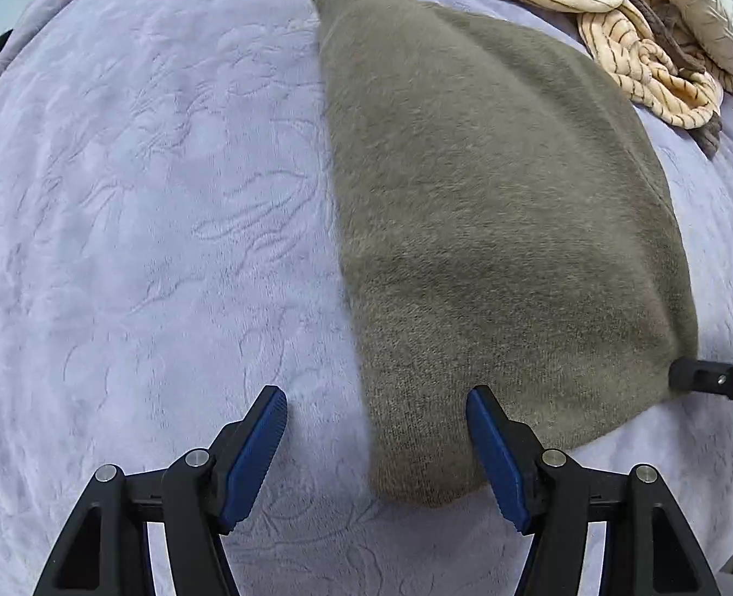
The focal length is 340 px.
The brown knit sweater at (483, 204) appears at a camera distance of 141 mm.
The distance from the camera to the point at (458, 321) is 135 mm.
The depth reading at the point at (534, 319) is 135 mm.
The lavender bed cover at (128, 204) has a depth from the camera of 157 mm.
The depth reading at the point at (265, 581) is 117 mm.
